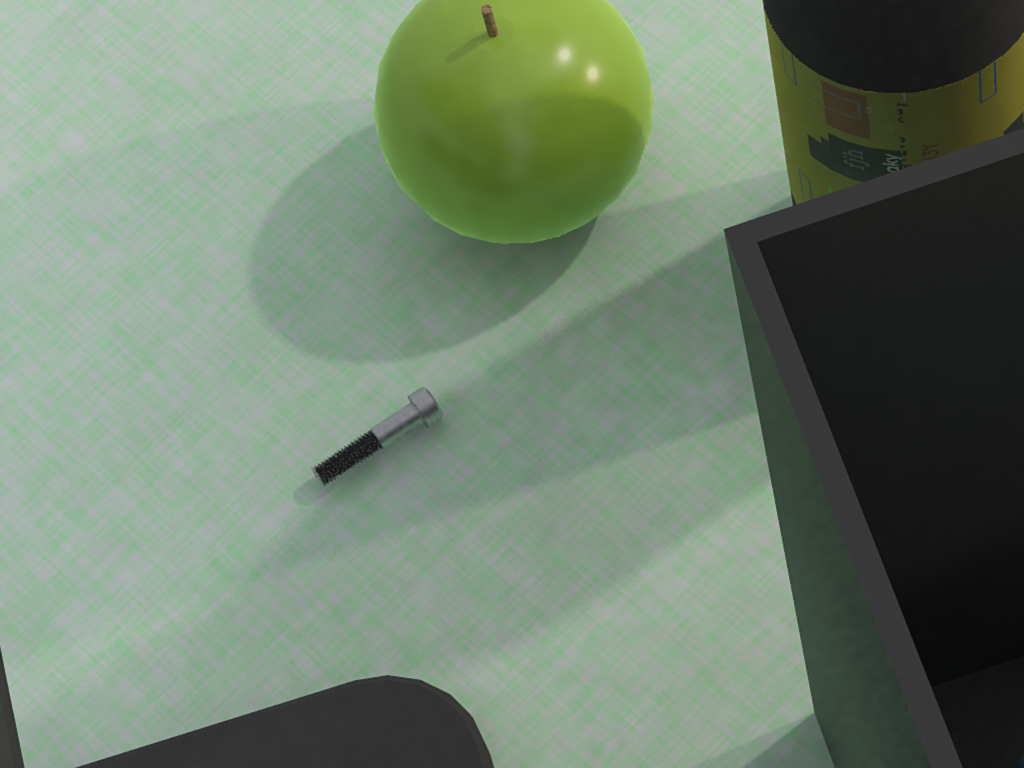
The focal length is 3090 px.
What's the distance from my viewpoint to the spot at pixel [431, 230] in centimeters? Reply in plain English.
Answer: Measured from the camera, the spot at pixel [431, 230] is 78 centimetres away.
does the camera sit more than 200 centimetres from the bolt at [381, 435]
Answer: No
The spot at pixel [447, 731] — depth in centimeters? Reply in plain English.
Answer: Measured from the camera, the spot at pixel [447, 731] is 71 centimetres away.
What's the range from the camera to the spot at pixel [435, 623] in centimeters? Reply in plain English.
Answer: Looking through the camera, the spot at pixel [435, 623] is about 73 centimetres away.
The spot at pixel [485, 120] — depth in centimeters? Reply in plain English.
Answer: The estimated depth of the spot at pixel [485, 120] from the camera is 73 centimetres.
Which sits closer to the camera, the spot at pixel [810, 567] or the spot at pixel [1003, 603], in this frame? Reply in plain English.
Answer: Of the spot at pixel [810, 567] and the spot at pixel [1003, 603], the lower depth value goes to the spot at pixel [810, 567].
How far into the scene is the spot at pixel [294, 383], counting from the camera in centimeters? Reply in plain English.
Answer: From the lens, the spot at pixel [294, 383] is about 77 centimetres away.
